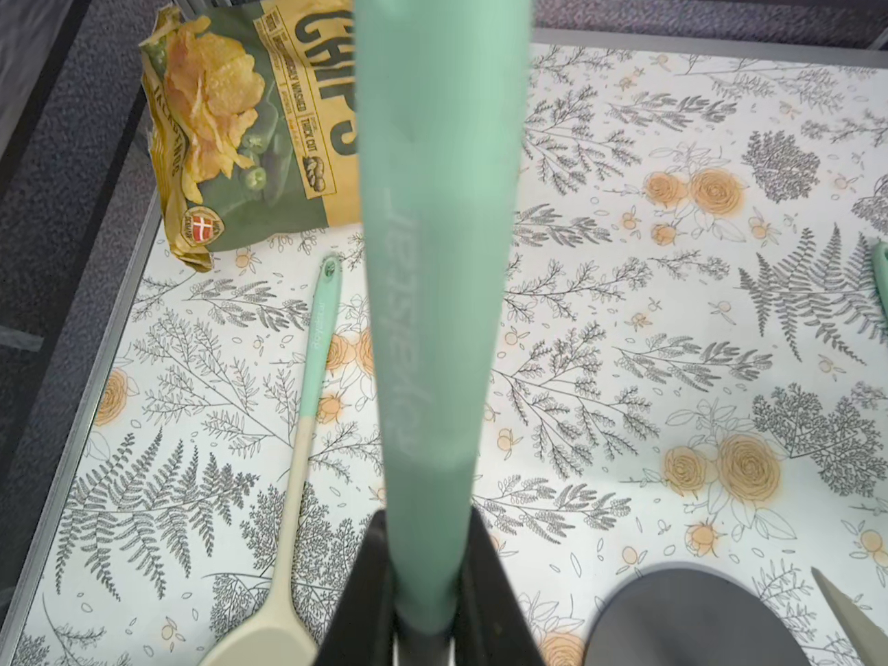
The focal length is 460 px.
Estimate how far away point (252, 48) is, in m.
0.313
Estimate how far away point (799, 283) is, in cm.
34.3
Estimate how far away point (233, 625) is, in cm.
29.7
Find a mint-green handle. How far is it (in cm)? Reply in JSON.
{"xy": [331, 270], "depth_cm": 36.7}
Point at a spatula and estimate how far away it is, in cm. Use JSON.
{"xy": [267, 648], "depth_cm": 28.4}
